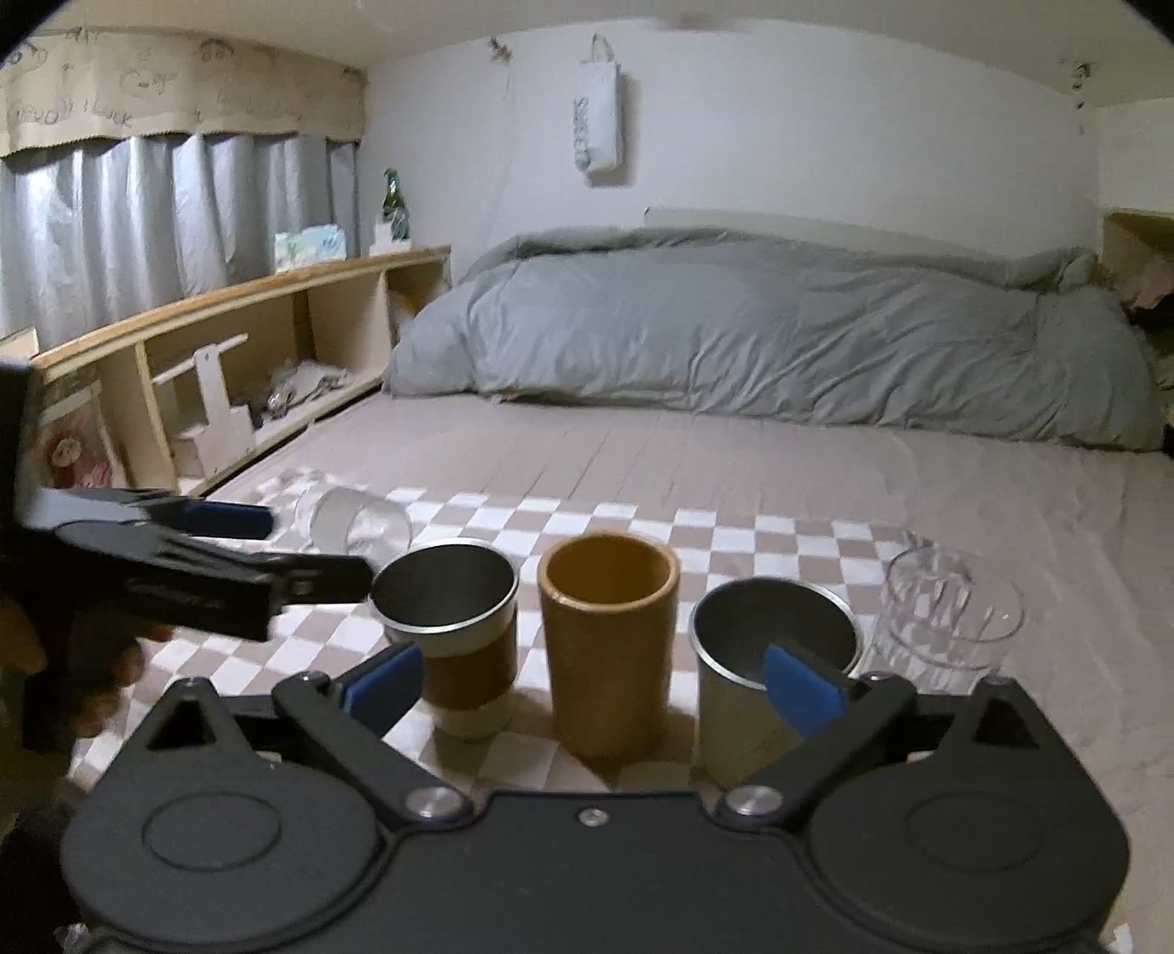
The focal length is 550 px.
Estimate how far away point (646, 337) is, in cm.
105.0
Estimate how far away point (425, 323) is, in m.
1.111
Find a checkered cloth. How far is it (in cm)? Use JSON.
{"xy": [837, 555], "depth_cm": 46.5}
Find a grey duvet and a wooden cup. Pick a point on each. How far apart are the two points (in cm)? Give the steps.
Grey duvet: at (695, 319), depth ≈ 105.2 cm
Wooden cup: at (609, 588), depth ≈ 29.9 cm
Difference across the image ≈ 46.8 cm
Depth difference = 105.2 − 29.9 = 75.3 cm
Distance = √(difference across the image² + depth difference²) = √(46.8² + 75.3²) = 88.7 cm
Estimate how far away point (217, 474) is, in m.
0.730
